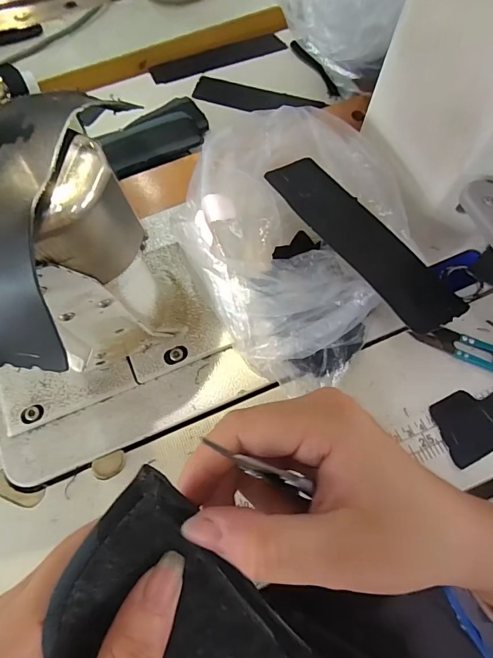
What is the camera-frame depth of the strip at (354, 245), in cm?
29.8
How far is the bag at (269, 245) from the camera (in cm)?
30.8
